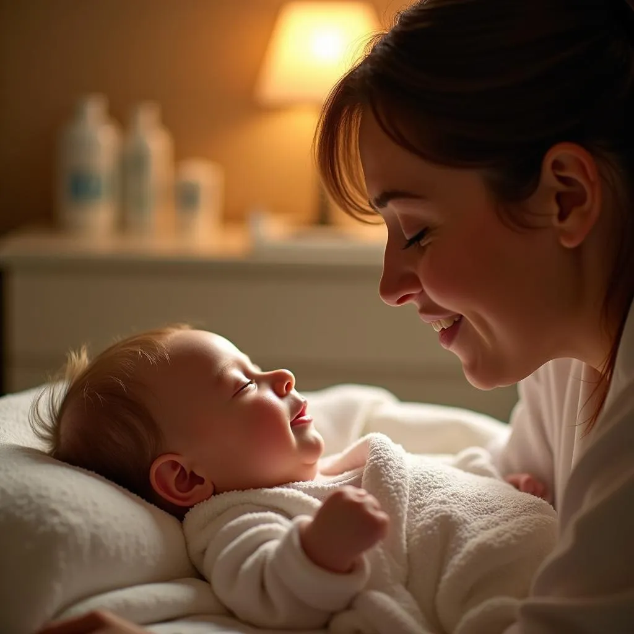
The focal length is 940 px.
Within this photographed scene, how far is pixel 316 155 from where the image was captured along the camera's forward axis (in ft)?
3.45

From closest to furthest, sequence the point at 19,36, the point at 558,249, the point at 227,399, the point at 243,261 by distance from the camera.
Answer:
1. the point at 558,249
2. the point at 227,399
3. the point at 243,261
4. the point at 19,36

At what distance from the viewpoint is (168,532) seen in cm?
95

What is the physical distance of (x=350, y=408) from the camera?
1329mm

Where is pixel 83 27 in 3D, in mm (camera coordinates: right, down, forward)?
(-636, -788, 2572)

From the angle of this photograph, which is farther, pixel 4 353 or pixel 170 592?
pixel 4 353

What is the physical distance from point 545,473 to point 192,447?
0.45m

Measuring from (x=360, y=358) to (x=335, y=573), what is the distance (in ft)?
4.46

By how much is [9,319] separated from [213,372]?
1.27m

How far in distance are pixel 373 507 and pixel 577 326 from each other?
0.84ft

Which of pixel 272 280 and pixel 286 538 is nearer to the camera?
pixel 286 538

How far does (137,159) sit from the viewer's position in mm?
2391

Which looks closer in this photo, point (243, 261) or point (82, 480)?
point (82, 480)

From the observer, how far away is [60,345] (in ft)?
7.18

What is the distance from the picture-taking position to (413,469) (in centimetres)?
100

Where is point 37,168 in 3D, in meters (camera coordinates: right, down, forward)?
(-0.78, -0.42, 2.64)

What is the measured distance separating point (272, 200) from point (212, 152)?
0.70ft

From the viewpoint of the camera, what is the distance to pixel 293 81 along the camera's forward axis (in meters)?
2.35

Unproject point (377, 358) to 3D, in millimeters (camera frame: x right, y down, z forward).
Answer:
(139, 96, 2182)

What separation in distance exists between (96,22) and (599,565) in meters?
2.23

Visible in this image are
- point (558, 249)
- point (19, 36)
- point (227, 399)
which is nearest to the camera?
point (558, 249)

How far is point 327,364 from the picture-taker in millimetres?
2182

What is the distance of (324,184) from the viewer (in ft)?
3.54
